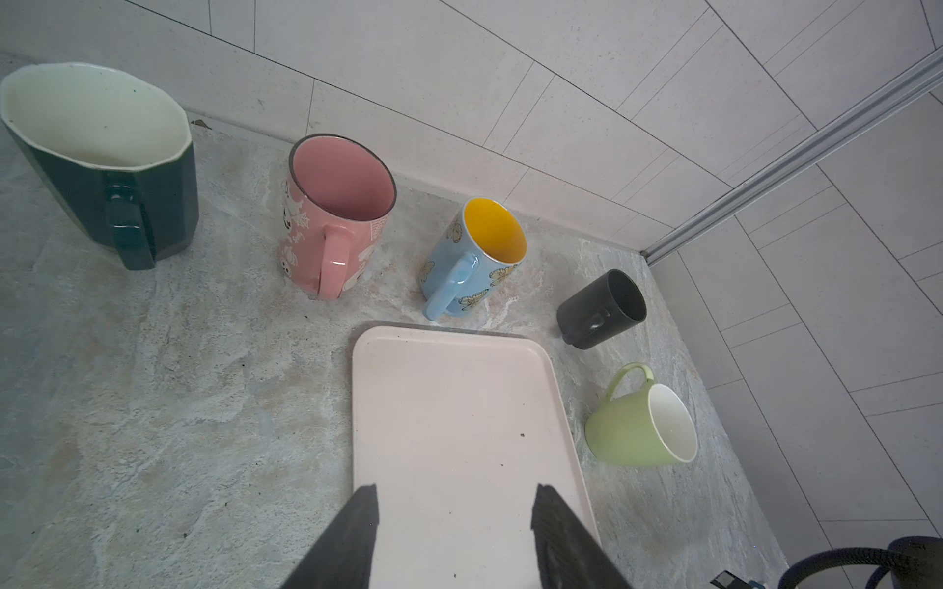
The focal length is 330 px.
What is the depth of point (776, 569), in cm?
52.6
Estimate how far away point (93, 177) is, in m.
0.192
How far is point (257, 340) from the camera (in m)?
0.297
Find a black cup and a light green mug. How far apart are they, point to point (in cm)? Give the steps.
Black cup: at (604, 309), depth ≈ 45.1 cm
Light green mug: at (640, 428), depth ≈ 36.9 cm
Gap in the image plane ≈ 12.5 cm
Depth gap = 45.1 − 36.9 = 8.2 cm
Straight-line distance = √(gap in the image plane² + depth gap²) = √(12.5² + 8.2²) = 14.9 cm
